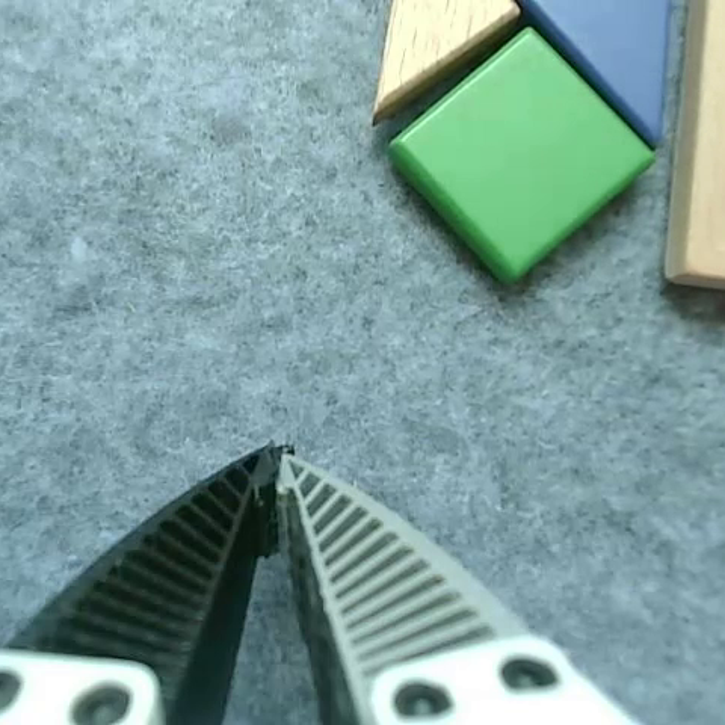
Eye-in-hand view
* **grip width for the green square:** 3.6 centimeters
* **the green square z distance from camera:** 12.7 centimeters
* **camera range to the tan triangle at x=434, y=33:** 12.9 centimeters
